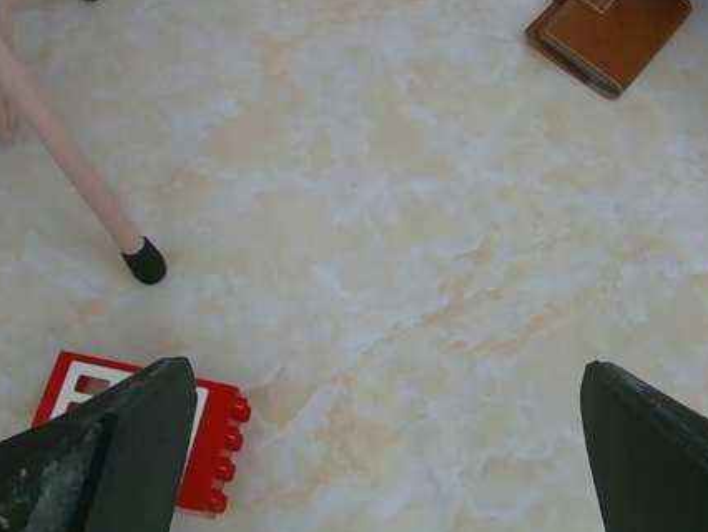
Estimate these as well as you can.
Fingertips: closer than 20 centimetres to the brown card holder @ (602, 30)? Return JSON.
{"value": false}
